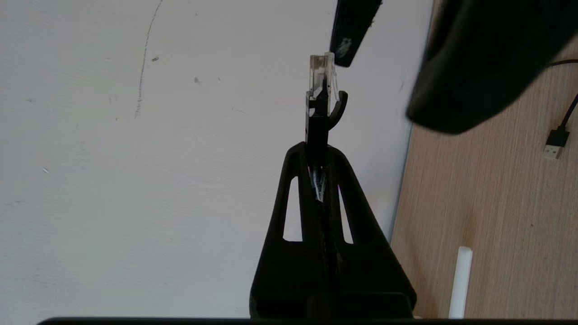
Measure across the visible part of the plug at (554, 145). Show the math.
True span: about 3.7 cm
Edge pixels: (549, 158), (562, 126)
Span in the image = sqrt((562 - 549)^2 + (158 - 126)^2) = 35 px
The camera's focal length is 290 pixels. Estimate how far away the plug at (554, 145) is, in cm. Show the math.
Depth = focal length * true span / span in the image = 290 * 3.7 / 35 = 30.7 cm
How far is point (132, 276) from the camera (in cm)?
30.5
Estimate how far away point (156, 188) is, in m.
0.311
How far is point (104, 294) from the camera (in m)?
0.296
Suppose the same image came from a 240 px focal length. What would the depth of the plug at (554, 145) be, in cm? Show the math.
Depth = focal length * true span / span in the image = 240 * 3.7 / 35 = 25.4 cm
